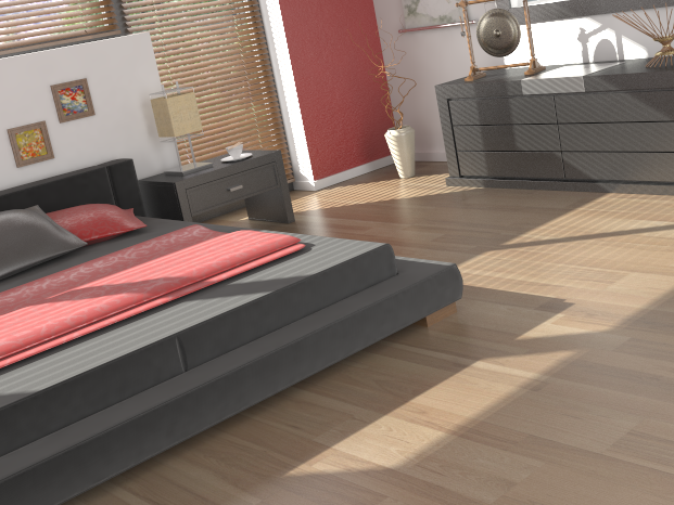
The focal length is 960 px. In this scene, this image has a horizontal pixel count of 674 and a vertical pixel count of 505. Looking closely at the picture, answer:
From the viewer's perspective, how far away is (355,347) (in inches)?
128

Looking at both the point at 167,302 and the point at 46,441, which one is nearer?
the point at 46,441

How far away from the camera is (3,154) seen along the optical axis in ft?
16.1

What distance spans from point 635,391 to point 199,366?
4.29ft

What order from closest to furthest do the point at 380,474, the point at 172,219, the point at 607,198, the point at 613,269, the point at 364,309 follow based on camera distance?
the point at 380,474, the point at 364,309, the point at 613,269, the point at 607,198, the point at 172,219

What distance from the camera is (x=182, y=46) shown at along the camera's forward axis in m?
5.81

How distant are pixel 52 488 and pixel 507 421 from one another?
1223 millimetres

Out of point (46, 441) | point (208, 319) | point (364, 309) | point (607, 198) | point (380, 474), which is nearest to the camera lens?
point (380, 474)

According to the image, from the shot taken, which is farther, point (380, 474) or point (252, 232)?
point (252, 232)

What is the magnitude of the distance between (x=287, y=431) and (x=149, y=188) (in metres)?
2.68

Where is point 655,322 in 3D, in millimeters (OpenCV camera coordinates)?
(1046, 231, 3131)

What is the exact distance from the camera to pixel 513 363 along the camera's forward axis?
304cm

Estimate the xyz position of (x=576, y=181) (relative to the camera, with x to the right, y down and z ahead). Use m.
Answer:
(1.26, -0.37, 5.00)

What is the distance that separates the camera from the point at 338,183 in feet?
21.1

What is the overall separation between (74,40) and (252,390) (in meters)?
3.11

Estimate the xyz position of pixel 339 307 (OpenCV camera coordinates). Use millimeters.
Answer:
(9, 186, 3319)

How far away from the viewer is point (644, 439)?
2431 millimetres

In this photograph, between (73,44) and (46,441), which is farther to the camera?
(73,44)

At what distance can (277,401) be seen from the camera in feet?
10.3

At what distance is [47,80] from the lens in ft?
16.5

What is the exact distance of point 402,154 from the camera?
6095 millimetres

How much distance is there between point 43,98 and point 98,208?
0.83 meters

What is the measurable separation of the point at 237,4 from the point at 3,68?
1.69 m
